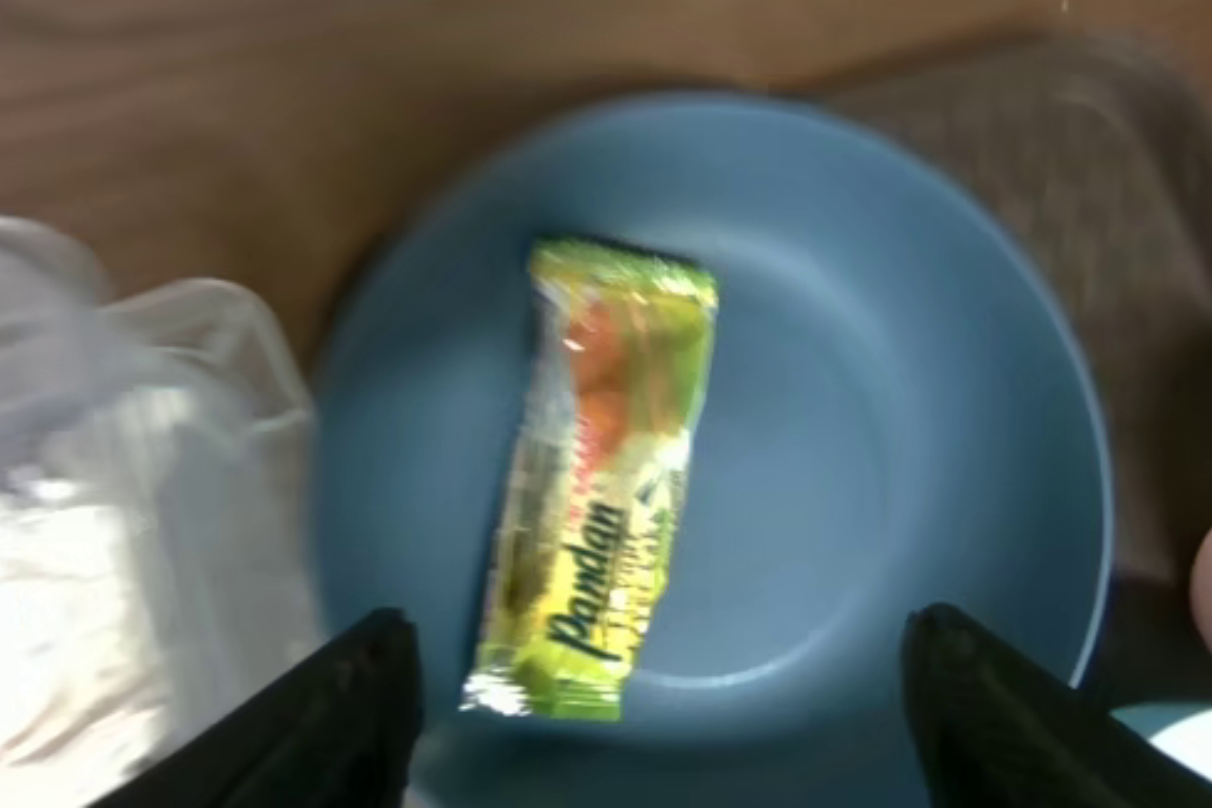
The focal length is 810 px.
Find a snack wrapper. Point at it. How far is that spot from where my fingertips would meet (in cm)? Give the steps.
Where the fingertips would meet: pixel (646, 648), depth ≈ 9.5 cm
Snack wrapper: pixel (596, 487), depth ≈ 21.9 cm
Ahead = object depth - fingertip depth = 21.9 - 9.5 = 12.4 cm
Right of the fingertips ≈ -1.5 cm
Down from the fingertips ≈ 0.0 cm
Total distance = sqrt(ahead^2 + right^2 + down^2) = sqrt(12.4^2 + (-1.5)^2 + 0.0^2) = 12.5 cm
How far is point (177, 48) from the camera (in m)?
0.252
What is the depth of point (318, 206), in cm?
24.7
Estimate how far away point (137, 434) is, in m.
0.217
